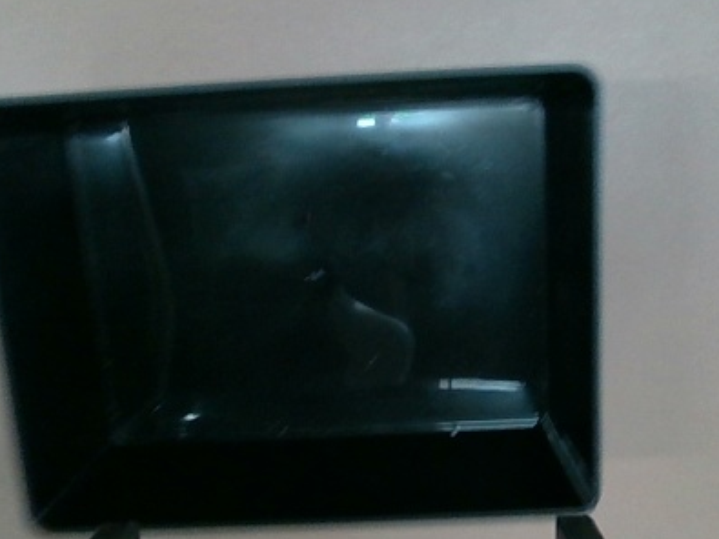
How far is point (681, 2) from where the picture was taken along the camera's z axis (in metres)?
0.42

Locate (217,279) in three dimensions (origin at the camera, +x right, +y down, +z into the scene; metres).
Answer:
(-0.094, 0.007, 0.473)

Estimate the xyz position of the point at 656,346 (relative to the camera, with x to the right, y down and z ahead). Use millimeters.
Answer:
(200, 52, 463)

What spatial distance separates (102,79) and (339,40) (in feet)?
0.50

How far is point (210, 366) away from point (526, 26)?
0.30 meters

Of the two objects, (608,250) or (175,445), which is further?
(175,445)

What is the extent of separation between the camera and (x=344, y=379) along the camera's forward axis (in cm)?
48.1

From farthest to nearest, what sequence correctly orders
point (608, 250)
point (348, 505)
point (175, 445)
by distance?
point (175, 445) → point (608, 250) → point (348, 505)

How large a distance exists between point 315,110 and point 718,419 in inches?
13.48

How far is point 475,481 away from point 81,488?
0.25 meters

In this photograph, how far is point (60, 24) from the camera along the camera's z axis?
449 millimetres

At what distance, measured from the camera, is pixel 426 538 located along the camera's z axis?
1.651ft

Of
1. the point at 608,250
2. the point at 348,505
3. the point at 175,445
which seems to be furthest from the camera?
the point at 175,445

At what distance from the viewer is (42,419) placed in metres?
0.43

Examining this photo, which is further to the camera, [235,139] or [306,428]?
[306,428]

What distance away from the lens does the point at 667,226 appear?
1.465 feet

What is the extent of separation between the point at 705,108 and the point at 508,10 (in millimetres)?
138

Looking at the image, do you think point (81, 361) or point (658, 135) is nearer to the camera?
point (658, 135)

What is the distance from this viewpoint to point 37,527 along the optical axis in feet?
1.35

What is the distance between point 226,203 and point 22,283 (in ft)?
0.42

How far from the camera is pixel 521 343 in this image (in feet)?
1.54

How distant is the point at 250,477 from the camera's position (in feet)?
1.47

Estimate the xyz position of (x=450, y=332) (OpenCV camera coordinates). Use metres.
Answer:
(0.061, 0.042, 0.471)
